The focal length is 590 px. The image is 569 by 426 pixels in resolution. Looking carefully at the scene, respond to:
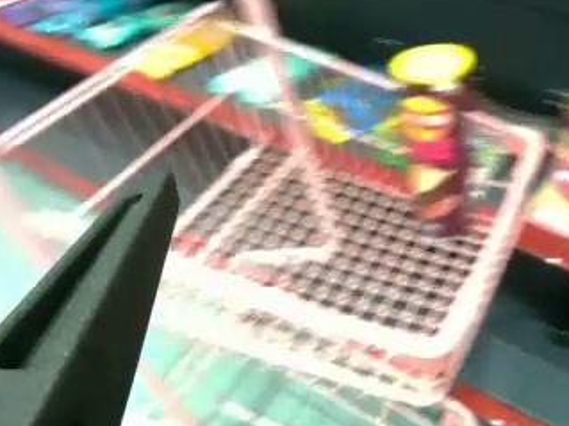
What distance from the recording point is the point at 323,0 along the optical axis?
1.146m

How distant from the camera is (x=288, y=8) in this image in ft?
3.982

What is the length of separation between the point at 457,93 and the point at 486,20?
1.641 feet

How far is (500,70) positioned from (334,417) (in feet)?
2.344

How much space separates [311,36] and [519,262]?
643mm

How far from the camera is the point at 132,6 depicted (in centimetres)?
135.7

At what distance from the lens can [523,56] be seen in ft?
3.096

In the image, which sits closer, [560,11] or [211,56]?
[560,11]

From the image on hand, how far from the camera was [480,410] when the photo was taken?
3.314ft

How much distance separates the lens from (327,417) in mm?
1120

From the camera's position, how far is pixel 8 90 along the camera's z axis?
2092 millimetres

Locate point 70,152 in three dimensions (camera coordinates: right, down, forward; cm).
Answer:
(-60.2, -17.3, 178.0)

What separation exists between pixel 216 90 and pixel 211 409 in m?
0.618

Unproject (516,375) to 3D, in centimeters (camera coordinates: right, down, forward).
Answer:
(43.4, 30.4, 104.0)

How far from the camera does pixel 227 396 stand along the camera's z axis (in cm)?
119.3

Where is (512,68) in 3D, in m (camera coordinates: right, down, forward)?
(0.396, -0.250, 0.970)

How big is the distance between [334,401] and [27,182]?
1.128 m

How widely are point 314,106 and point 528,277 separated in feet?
1.927

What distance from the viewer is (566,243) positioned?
0.749 metres
